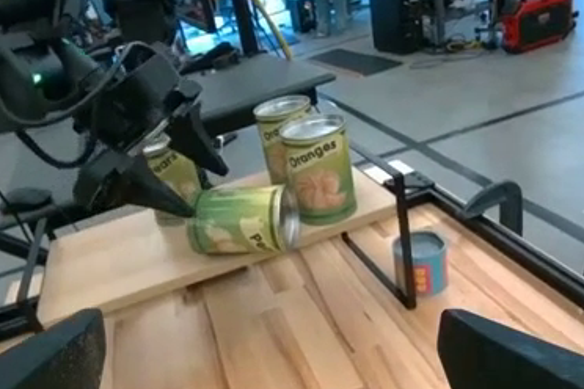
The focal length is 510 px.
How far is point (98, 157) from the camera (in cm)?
43.5
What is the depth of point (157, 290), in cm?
52.4
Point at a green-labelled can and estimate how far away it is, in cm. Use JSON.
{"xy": [244, 221], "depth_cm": 48.9}
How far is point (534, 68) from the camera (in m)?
3.76
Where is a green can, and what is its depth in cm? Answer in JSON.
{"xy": [314, 135], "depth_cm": 50.0}
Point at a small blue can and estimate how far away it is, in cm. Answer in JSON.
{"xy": [429, 245], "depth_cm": 61.6}
